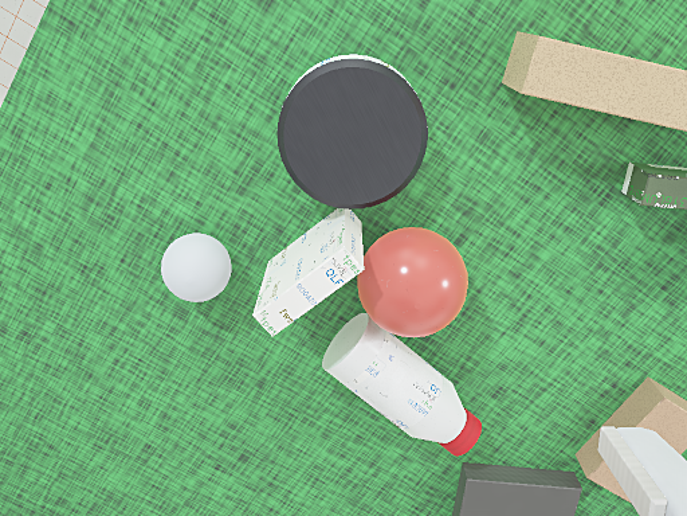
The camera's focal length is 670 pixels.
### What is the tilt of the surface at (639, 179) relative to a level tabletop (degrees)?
90°

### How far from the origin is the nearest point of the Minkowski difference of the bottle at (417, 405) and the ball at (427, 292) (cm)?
0.7 centimetres

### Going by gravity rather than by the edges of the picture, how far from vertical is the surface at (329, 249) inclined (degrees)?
1°

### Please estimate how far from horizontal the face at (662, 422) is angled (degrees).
0°

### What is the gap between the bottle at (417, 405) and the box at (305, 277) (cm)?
4.7 centimetres

